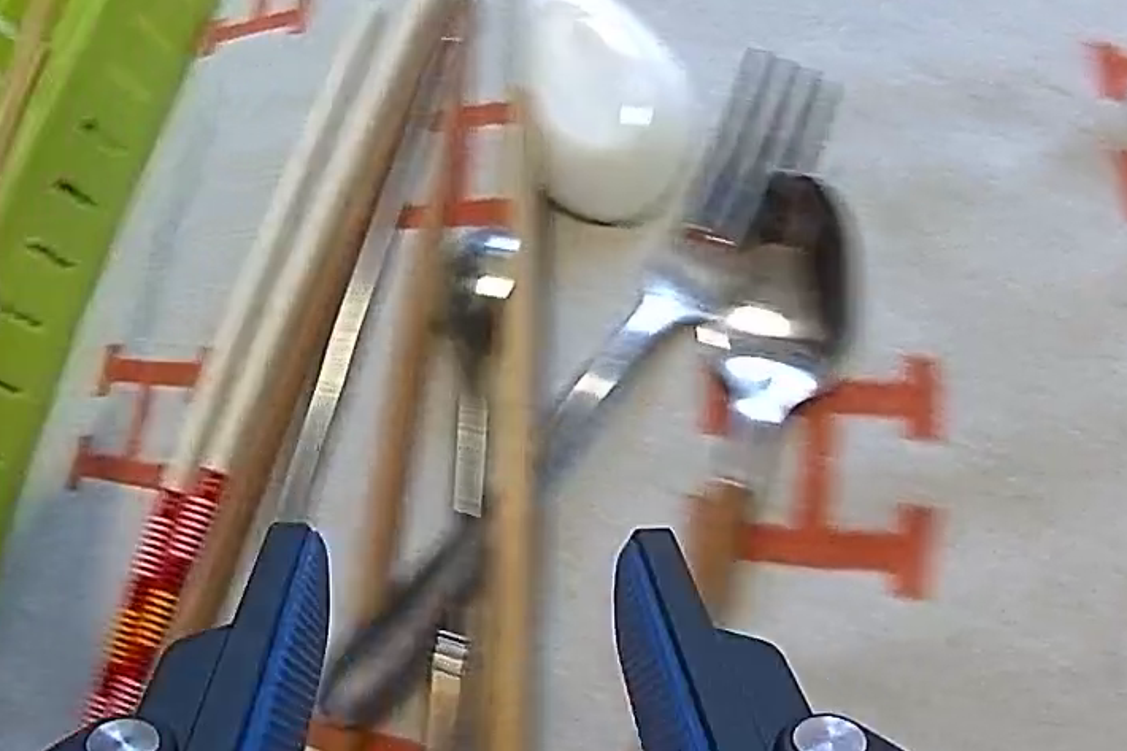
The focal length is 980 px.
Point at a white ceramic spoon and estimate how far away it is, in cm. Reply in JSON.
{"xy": [597, 88], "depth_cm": 21.1}
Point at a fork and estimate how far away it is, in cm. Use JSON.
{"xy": [692, 248], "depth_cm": 19.9}
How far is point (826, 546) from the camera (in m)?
0.162
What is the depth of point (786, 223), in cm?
18.2
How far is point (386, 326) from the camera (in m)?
0.230
